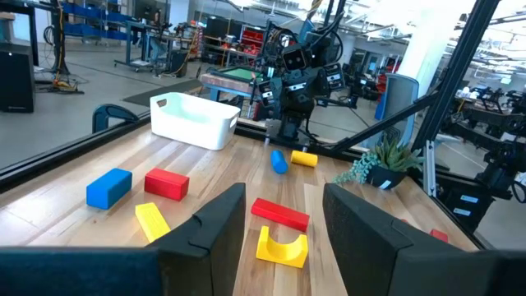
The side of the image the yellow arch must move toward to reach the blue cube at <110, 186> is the left.
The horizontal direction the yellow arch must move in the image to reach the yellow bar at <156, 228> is left.
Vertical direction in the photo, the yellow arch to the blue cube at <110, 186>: up.
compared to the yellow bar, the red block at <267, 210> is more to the right in this shot.
